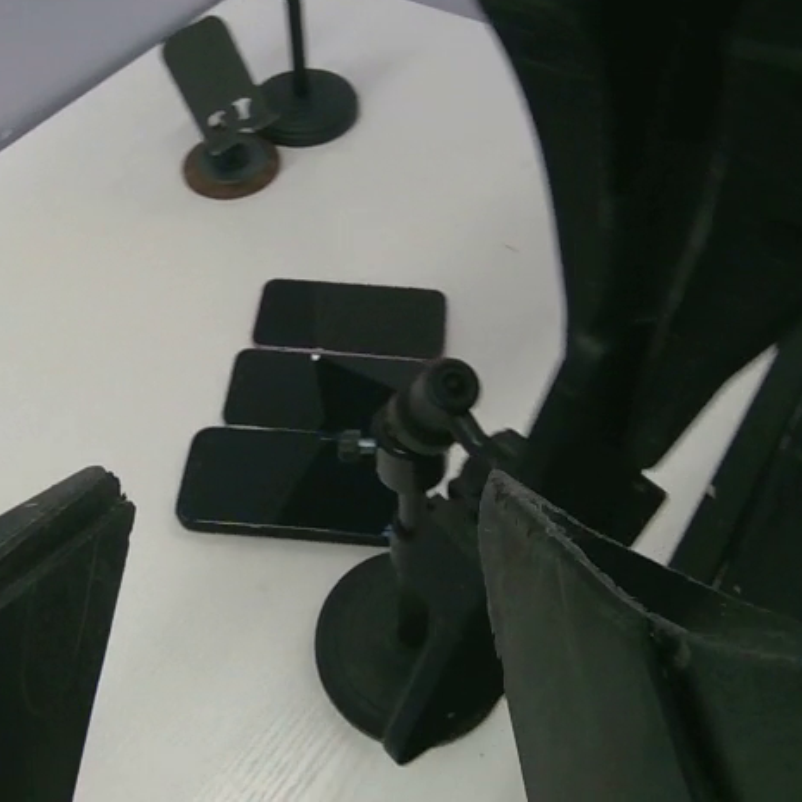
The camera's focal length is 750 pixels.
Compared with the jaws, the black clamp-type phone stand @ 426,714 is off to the right.
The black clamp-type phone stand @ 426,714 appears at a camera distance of 20 centimetres.
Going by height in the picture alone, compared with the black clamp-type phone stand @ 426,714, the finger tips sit higher.
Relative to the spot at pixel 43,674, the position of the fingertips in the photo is higher.
